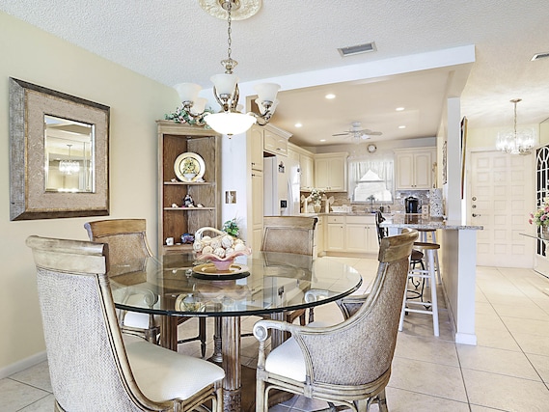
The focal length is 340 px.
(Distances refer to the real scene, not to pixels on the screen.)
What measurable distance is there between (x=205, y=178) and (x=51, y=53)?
5.70 feet

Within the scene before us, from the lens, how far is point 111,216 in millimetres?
3063

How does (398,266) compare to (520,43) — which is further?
(520,43)

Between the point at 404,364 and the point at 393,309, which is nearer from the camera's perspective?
the point at 393,309

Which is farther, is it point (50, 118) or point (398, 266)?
point (50, 118)

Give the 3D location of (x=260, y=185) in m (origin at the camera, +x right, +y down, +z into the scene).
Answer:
(-0.17, -0.26, 4.32)

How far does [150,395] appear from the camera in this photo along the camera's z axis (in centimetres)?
112

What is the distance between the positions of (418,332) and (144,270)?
2362 mm

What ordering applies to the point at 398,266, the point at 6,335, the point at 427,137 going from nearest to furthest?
1. the point at 398,266
2. the point at 6,335
3. the point at 427,137

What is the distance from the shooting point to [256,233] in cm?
404

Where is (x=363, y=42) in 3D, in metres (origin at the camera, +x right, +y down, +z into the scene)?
(0.71, -1.30, 2.72)

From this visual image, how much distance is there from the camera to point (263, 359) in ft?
4.51

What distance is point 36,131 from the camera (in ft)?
7.90

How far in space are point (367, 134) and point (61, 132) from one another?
14.0 feet

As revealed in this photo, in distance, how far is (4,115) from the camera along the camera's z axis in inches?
89.4

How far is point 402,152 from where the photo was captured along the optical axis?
22.3 feet

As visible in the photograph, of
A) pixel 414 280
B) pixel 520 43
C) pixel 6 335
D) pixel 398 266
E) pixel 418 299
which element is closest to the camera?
pixel 398 266

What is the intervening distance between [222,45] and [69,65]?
1.23m

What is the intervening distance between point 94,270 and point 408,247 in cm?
110

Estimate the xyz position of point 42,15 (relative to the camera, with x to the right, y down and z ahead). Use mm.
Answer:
(-1594, -1308, 2318)

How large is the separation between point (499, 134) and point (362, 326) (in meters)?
5.22

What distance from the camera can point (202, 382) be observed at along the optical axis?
1232mm

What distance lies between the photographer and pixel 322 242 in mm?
6955
